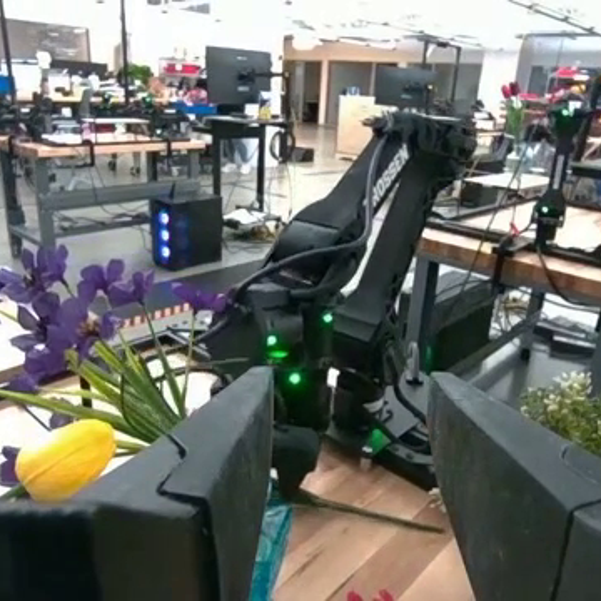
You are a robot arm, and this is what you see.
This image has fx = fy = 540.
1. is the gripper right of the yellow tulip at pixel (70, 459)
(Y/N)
Y
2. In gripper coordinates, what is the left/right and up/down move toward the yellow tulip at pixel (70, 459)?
left 0.161 meters, down 0.153 meters
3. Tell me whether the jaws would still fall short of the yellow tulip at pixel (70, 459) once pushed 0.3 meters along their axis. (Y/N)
N
